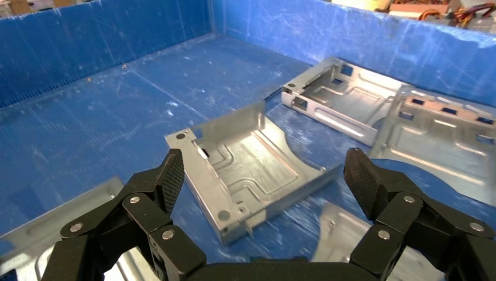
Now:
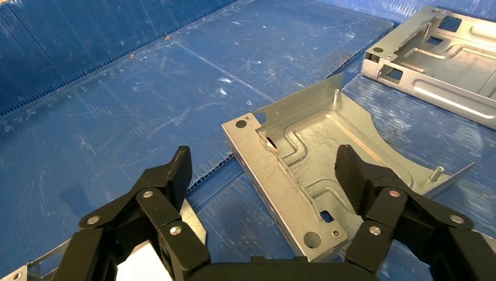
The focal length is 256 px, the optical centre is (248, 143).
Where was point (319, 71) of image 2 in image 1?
[250, 100]
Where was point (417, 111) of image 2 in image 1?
[318, 131]
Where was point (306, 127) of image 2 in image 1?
[235, 142]
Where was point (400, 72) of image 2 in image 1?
[306, 102]
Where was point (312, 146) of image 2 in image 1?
[238, 155]
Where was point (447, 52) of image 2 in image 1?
[344, 91]
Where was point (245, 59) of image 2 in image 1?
[192, 88]
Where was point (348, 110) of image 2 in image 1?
[268, 129]
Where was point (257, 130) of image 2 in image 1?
[192, 141]
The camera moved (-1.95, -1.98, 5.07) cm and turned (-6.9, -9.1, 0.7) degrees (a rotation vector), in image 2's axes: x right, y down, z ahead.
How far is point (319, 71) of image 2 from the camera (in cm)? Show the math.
Match in image 1: (250, 100)
Lens distortion: small
Corrected for the turn = (250, 100) rotated by (6.9, 9.1, -0.7) degrees = (291, 66)
Parallax in x = 291 - 319 = -28 px
Pixels from centre = 291 - 248 = 43 px
Depth = (focal length * move right - pixels from centre * move ahead) / parallax = (256 * (-1.95) - 43 * 5.07) / (-28) = (-499.2 - 218.01) / (-28) = -717.21 / (-28) = 25.6 cm
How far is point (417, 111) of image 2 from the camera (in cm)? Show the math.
Match in image 1: (318, 131)
Lens distortion: small
Corrected for the turn = (318, 131) rotated by (6.9, 9.1, -0.7) degrees = (365, 97)
Parallax in x = 365 - 417 = -52 px
Pixels from centre = 365 - 248 = 117 px
Depth = (focal length * move right - pixels from centre * move ahead) / parallax = (256 * (-1.95) - 117 * 5.07) / (-52) = (-499.2 - 593.19) / (-52) = -1092.39 / (-52) = 21.0 cm
